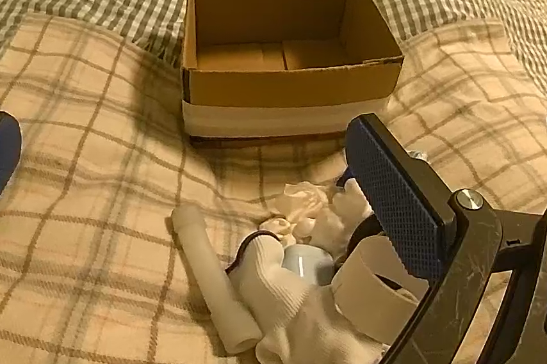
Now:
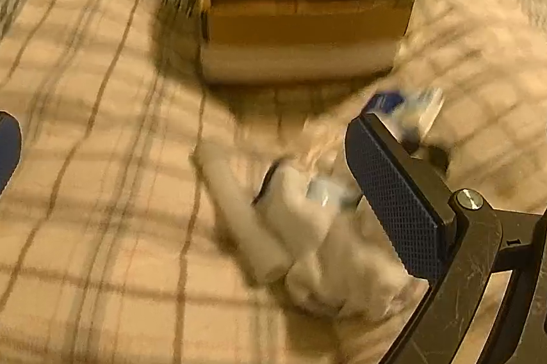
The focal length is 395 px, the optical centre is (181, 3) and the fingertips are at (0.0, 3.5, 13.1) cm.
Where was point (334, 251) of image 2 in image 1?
[303, 329]
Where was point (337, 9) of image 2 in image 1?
[324, 66]
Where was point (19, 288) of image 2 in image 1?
out of view
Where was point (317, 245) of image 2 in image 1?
[287, 321]
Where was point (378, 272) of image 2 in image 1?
[345, 354]
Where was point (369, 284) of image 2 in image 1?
out of view
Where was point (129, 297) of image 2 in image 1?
out of view
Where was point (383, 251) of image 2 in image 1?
[352, 330]
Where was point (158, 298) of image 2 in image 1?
out of view
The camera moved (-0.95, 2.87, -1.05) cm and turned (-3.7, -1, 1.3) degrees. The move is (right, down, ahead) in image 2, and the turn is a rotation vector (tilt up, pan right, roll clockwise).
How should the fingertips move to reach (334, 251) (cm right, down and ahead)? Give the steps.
In image 1: (303, 329)
Lens distortion: too large to triangulate
Depth by eye ≈ 17.0 cm
Right of the camera ≈ 8.2 cm
Down from the camera ≈ 13.3 cm
From the fingertips = (right, down, depth) - fingertips = (8.2, 13.3, 17.0) - (0.0, 3.5, 13.1) = (8.2, 9.8, 3.9) cm
Between the fingers? no
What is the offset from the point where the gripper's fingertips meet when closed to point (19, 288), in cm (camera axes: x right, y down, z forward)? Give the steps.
In image 1: out of view, so can't triangulate
Depth by eye ≈ 15.5 cm
Right of the camera ≈ -8.6 cm
Down from the camera ≈ 15.1 cm
From the fingertips = (right, down, depth) - fingertips = (-8.6, 15.1, 15.5) - (0.0, 3.5, 13.1) = (-8.6, 11.6, 2.4) cm
Between the fingers? no
